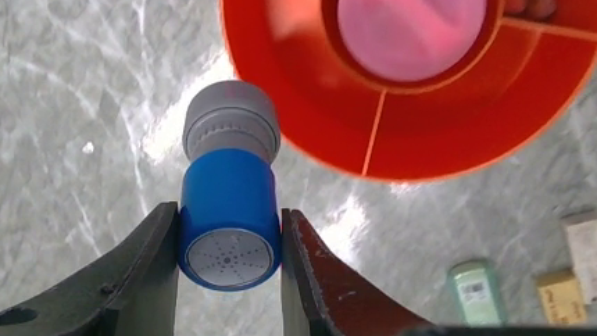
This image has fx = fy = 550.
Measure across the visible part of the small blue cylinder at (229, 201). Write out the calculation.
Physical size ≈ 3.9 cm
Opposite edges: (229, 149), (229, 290)
Size in the image = 290 - 149 = 141 px
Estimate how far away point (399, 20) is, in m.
0.153
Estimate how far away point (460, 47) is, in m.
0.156
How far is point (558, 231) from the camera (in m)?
0.324
